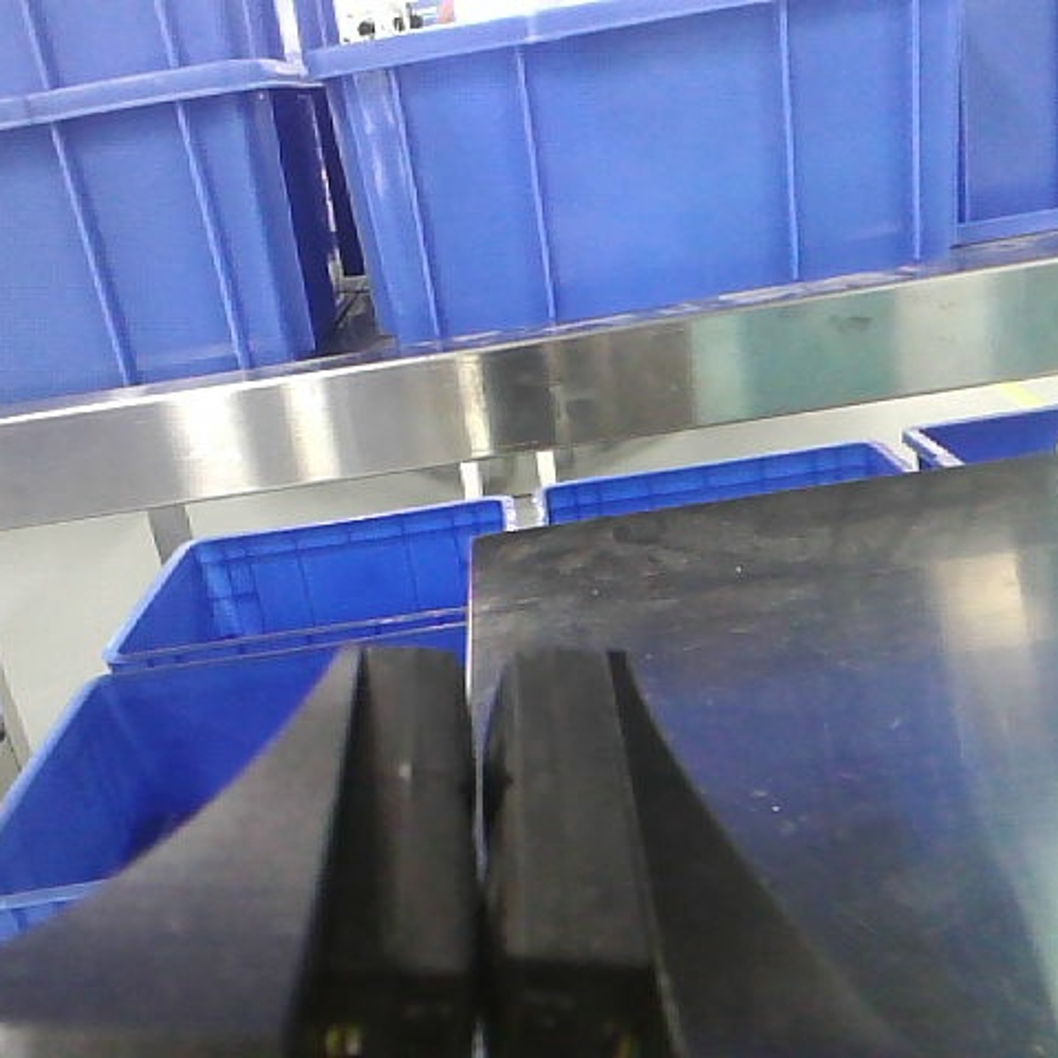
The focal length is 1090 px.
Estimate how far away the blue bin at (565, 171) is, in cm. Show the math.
Physical span ≈ 32.2 cm
Edge pixels: (349, 171), (953, 171)
Span in the image = 953 - 349 = 604 px
Distance = focal length × physical span / span in the image = 1090 × 32.2 / 604 = 58.1 cm
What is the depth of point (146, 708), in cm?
106.9
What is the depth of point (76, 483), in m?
0.591
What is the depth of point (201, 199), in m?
0.581
